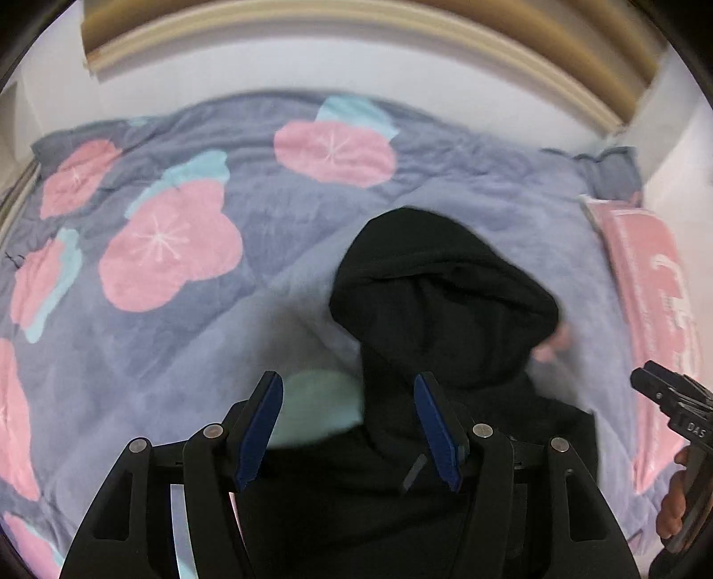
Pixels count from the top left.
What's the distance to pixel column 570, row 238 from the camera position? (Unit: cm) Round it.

45

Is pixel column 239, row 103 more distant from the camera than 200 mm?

yes

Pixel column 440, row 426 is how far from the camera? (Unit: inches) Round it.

3

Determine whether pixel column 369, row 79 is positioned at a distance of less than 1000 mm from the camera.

yes

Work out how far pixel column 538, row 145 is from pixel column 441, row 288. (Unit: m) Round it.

0.66

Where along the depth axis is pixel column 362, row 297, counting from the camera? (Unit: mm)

275

